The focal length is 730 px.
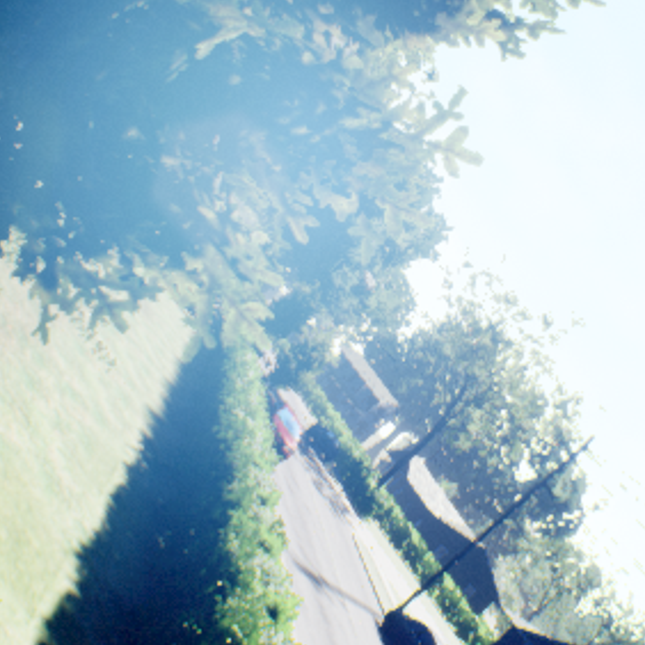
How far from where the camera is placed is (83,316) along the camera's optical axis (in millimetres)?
18331

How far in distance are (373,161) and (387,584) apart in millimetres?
35949

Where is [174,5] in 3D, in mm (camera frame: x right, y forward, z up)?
(-1843, 8948, 4020)

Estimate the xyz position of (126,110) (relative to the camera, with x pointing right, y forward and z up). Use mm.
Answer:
(-3235, 12358, 3630)

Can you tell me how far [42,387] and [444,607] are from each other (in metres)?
64.0

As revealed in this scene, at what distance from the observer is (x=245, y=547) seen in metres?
10.4

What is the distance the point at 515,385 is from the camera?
69.0 metres

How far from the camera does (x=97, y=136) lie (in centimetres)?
1231

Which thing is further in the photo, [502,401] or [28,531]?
[502,401]

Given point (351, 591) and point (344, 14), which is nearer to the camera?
point (344, 14)

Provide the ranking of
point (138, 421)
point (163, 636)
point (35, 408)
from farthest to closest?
point (138, 421) > point (35, 408) > point (163, 636)

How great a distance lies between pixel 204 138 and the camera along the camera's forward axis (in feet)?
30.7

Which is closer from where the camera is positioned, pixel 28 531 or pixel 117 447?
pixel 28 531

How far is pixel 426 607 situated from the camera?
5869cm

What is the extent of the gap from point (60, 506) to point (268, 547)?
10.1ft

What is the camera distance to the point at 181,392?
79.6 ft

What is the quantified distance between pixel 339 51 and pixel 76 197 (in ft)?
12.6

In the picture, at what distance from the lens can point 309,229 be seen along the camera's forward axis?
7923cm

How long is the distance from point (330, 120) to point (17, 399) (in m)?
6.29

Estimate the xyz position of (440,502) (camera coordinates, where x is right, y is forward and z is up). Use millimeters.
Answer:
(12842, 80190, -17953)

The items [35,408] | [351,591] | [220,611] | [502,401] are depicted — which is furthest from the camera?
[502,401]

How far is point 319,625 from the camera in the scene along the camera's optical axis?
69.2ft

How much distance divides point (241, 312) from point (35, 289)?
3638mm
